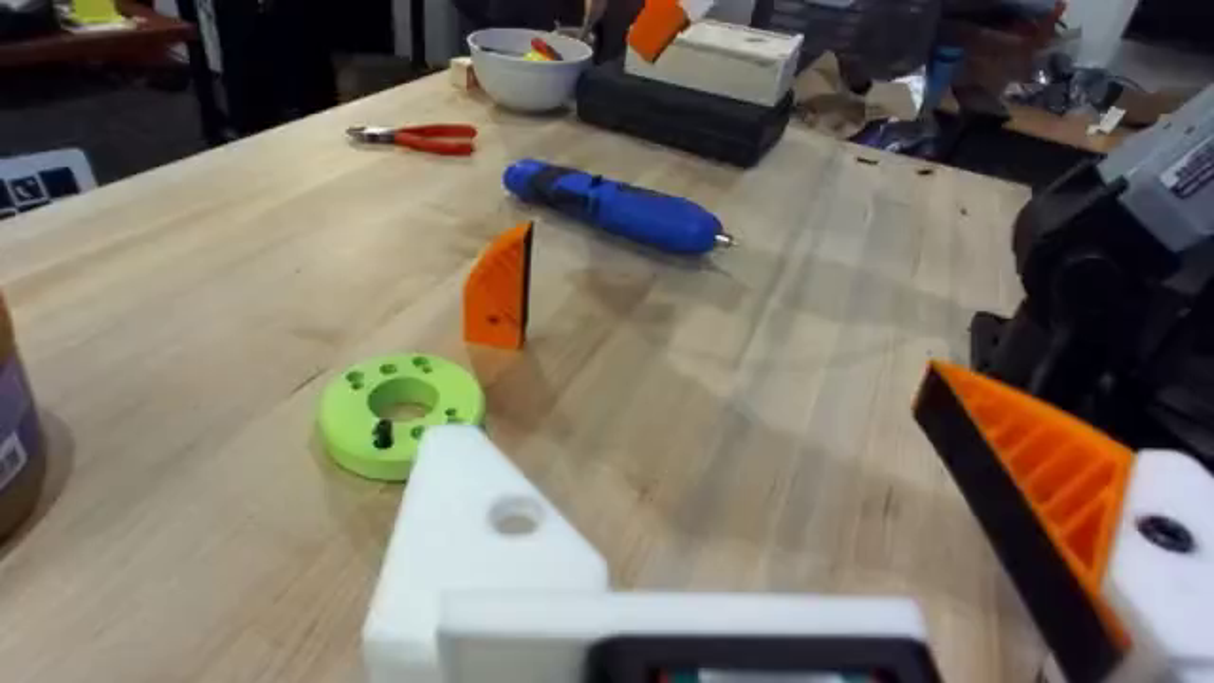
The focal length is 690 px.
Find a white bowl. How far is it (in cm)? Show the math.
Pixel: (528, 67)
Endpoints: (473, 71), (581, 71)
Apparent size = 581 - 473 = 108 px
Real size ≈ 12.9 cm
Distance = focal length × real size / apparent size = 690 × 12.9 / 108 = 82.4 cm
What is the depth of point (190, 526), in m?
0.327
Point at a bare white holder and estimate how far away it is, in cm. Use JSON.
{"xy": [477, 553], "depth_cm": 12.4}
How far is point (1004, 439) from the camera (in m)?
0.169
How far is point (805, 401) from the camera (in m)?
0.458
